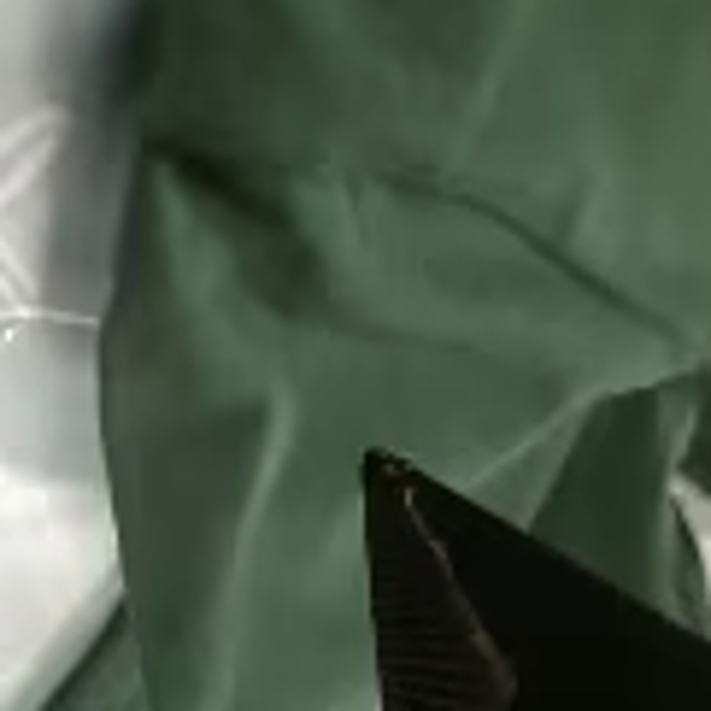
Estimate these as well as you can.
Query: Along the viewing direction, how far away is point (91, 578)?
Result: about 24.3 cm
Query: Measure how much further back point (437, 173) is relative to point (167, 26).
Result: about 5.3 cm
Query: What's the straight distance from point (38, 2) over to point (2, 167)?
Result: about 2.2 cm
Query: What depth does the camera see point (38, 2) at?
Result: about 15.3 cm
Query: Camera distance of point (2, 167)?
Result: about 16.5 cm
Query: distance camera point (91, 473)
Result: about 22.0 cm
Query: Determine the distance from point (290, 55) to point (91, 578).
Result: about 10.5 cm
